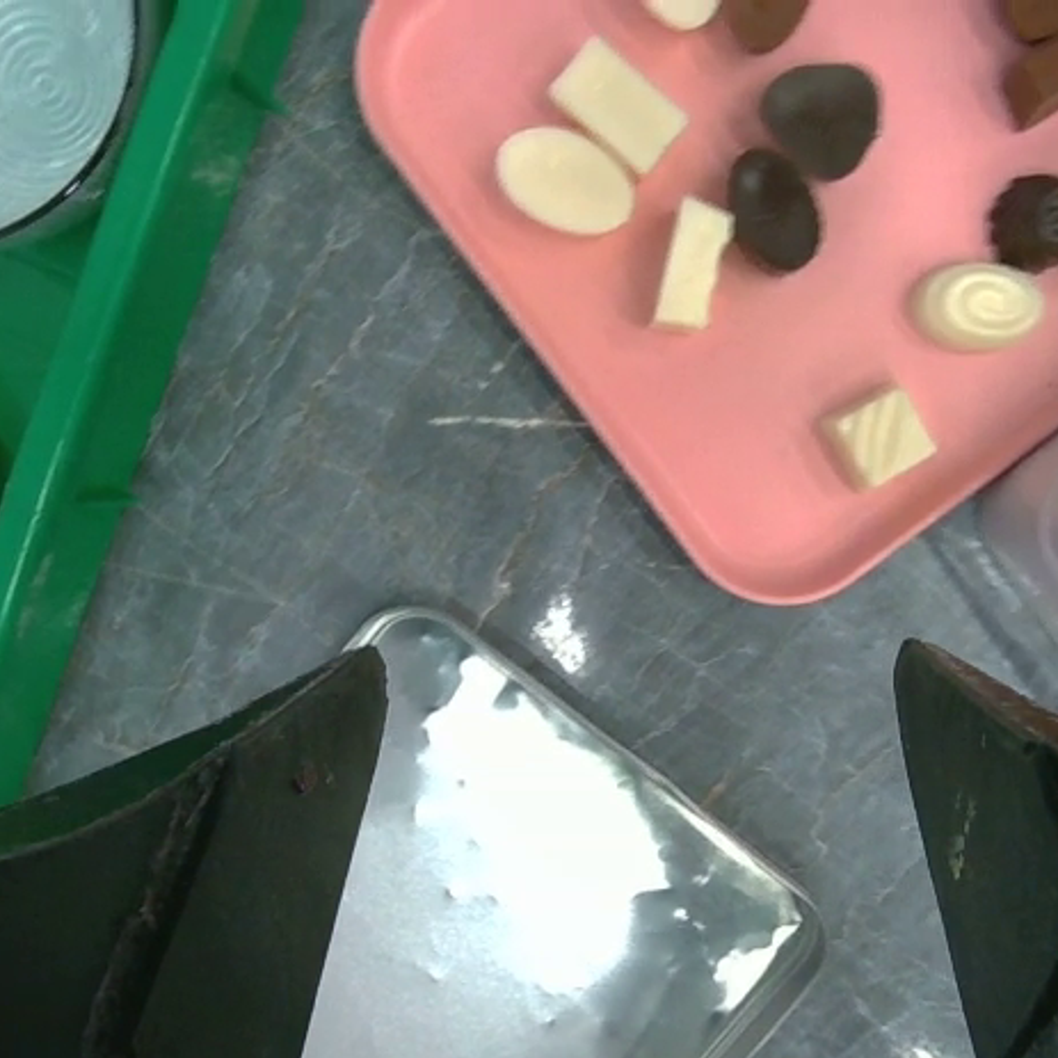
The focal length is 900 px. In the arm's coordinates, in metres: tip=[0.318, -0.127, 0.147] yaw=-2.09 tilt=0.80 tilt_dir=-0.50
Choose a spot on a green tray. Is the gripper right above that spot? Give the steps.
Green tray: pixel (53, 398)
Spot straight below the gripper: (653, 577)
Gap right in the picture ≈ -0.144 m
Gap up in the picture ≈ 0.052 m
Picture right, in the arm's axes = (cos(yaw), sin(yaw)) = (cos(-2.09), sin(-2.09)) = (-0.496, -0.868)
Picture up, in the arm's axes = (-sin(yaw), cos(yaw)) = (0.868, -0.496)
Move = gap right * picture right + gap up * picture up = -0.144 * (-0.496, -0.868) + 0.052 * (0.868, -0.496) = (0.117, 0.099) m
Target = tip + move = (0.318, -0.127) + (0.117, 0.099) = (0.435, -0.028) m
Distance to move = sqrt(0.117^2 + 0.099^2) = 0.153 m
Lined up (within 0.02 m)? 0.153 >= 0.02, so no
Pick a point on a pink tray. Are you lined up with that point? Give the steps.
Pink tray: pixel (709, 412)
Spot straight below the gripper: (653, 577)
Gap right in the picture ≈ 0.018 m
Gap up in the picture ≈ 0.052 m
Picture right, in the arm's axes = (cos(yaw), sin(yaw)) = (cos(-2.09), sin(-2.09)) = (-0.496, -0.868)
Picture up, in the arm's axes = (-sin(yaw), cos(yaw)) = (0.868, -0.496)
Move = gap right * picture right + gap up * picture up = 0.018 * (-0.496, -0.868) + 0.052 * (0.868, -0.496) = (0.036, -0.041) m
Target = tip + move = (0.318, -0.127) + (0.036, -0.041) = (0.354, -0.168) m
Distance to move = sqrt(0.036^2 + (-0.041)^2) = 0.055 m
Lined up (within 0.02 m)? 0.055 >= 0.02, so no
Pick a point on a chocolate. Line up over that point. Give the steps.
Chocolate: pixel (821, 108)
Spot straight below the gripper: (653, 577)
Gap right in the picture ≈ 0.048 m
Gap up in the picture ≈ 0.135 m
Picture right, in the arm's axes = (cos(yaw), sin(yaw)) = (cos(-2.09), sin(-2.09)) = (-0.496, -0.868)
Picture up, in the arm's axes = (-sin(yaw), cos(yaw)) = (0.868, -0.496)
Move = gap right * picture right + gap up * picture up = 0.048 * (-0.496, -0.868) + 0.135 * (0.868, -0.496) = (0.093, -0.109) m
Target = tip + move = (0.318, -0.127) + (0.093, -0.109) = (0.411, -0.236) m
Distance to move = sqrt(0.093^2 + (-0.109)^2) = 0.143 m
Already lined up (within 0.02 m)? 0.143 >= 0.02, so no
